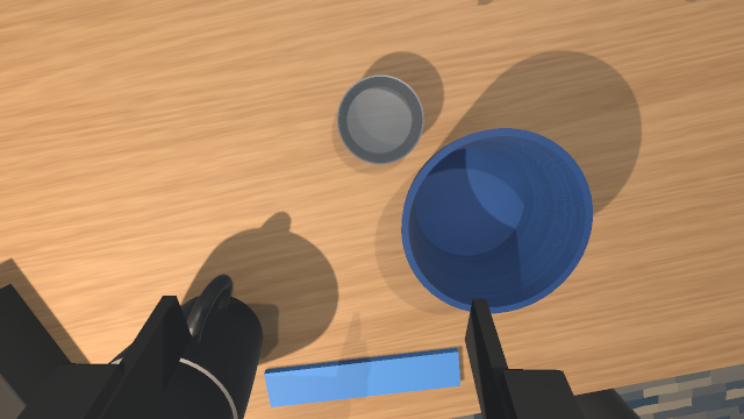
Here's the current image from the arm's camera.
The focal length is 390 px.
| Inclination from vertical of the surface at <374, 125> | 90° |
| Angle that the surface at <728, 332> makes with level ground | 0° |
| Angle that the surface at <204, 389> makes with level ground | 83° |
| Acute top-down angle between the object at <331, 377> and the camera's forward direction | 88° |
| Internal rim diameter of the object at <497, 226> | 108 mm |
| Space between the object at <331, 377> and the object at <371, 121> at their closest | 168 mm |
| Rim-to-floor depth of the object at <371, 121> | 18 mm |
